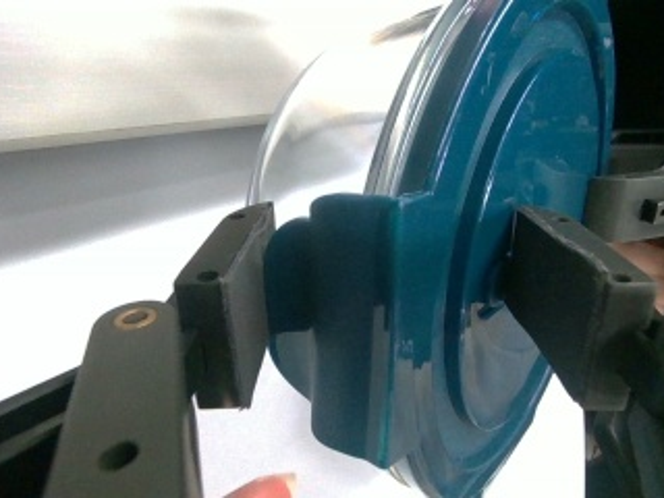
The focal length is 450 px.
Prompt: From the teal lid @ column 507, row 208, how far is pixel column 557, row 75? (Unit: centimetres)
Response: It's about 4.7 cm.

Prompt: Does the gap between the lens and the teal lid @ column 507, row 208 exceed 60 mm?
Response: Yes.

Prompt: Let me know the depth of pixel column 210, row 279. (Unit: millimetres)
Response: Pixel column 210, row 279 sits about 81 mm away.

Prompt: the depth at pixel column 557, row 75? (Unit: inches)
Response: 4.9 in, roughly.

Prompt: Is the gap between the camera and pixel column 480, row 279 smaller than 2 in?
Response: No.

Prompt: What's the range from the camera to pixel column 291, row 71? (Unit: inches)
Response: 11.4 in, roughly.

